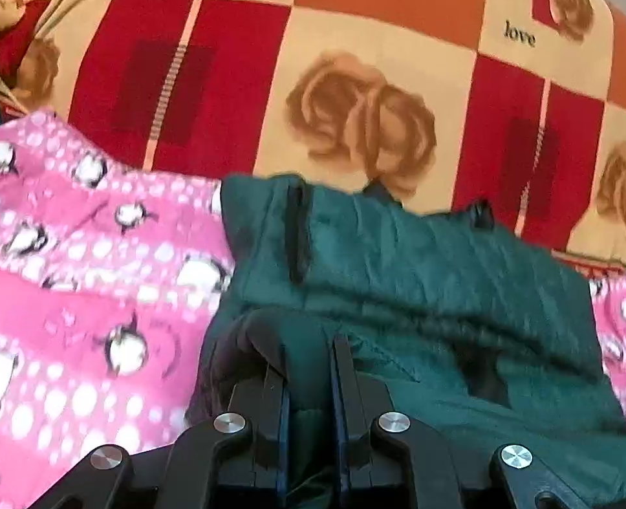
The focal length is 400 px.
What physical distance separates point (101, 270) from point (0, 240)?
0.118 m

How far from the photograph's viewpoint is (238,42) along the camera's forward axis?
46.3cm

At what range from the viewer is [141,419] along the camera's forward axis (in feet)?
0.739

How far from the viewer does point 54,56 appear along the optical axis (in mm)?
424

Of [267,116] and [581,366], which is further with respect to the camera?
[267,116]

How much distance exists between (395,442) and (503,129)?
1.777 ft

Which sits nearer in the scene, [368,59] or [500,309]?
[500,309]

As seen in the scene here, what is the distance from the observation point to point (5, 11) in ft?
1.206

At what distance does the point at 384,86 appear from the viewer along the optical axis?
1.567ft

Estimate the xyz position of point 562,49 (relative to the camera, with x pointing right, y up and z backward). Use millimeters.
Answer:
(388, 317, -470)

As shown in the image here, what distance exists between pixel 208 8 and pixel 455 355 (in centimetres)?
51.2

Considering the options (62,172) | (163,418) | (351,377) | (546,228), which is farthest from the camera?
(546,228)

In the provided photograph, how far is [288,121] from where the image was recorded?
1.568 feet

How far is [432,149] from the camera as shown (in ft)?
1.640

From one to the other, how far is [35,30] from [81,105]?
0.157m

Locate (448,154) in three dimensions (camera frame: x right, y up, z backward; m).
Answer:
(0.182, 0.133, -0.503)

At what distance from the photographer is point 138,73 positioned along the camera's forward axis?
452mm

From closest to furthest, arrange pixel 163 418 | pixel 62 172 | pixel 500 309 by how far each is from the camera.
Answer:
pixel 163 418, pixel 500 309, pixel 62 172

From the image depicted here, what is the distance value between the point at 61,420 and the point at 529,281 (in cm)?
47.0

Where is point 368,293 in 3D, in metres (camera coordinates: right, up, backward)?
(0.043, -0.030, -0.305)

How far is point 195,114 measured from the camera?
46.8cm

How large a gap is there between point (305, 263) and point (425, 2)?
1.345 ft

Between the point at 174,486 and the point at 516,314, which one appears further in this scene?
the point at 516,314
